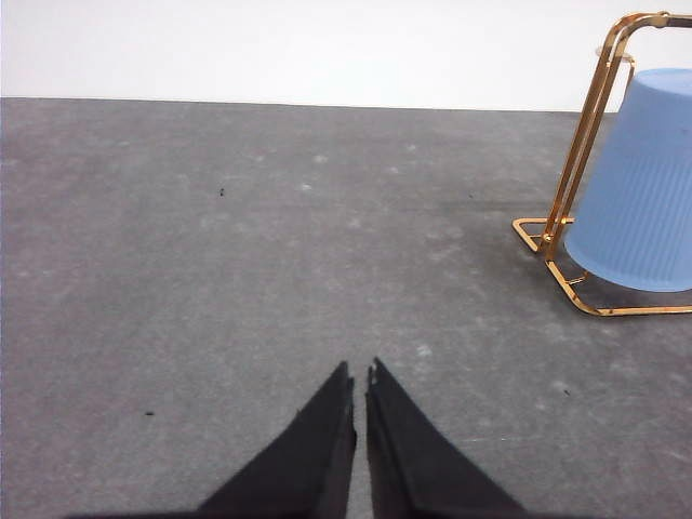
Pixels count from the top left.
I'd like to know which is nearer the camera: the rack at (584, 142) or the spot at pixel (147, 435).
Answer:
The spot at pixel (147, 435)
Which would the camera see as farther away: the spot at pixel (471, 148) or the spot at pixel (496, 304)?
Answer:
The spot at pixel (471, 148)
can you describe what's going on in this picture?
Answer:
a dark gripper reaches in from the bottom over a mottled grey surface that's mostly empty apart from a few tiny dark specks. on the right, partly cut off by the edge of the photo, a ribbed light blue cup-like object sits upside down on a copper or gold coloured wire stand. the background behind the surface is plain white.
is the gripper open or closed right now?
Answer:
nearly closed, just a thin gap
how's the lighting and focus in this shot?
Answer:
bright and even, fairly sharp but a bit grainy
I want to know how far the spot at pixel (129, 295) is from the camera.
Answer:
Approximately 32.2 cm
